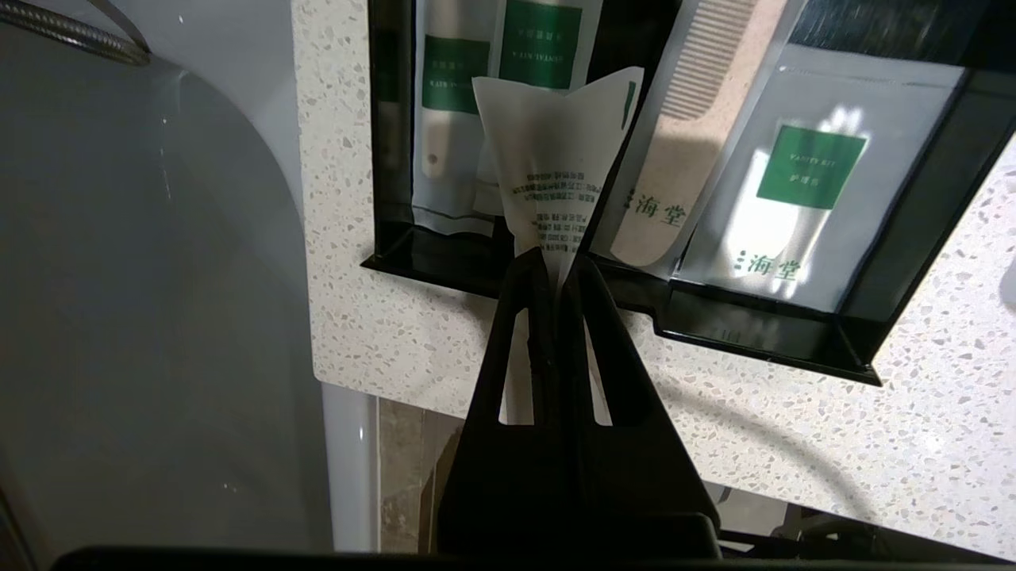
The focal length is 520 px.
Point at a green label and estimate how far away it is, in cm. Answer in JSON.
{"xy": [816, 155], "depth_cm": 18.8}
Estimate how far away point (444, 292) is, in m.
0.274
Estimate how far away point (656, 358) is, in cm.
26.3
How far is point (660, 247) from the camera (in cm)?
22.4
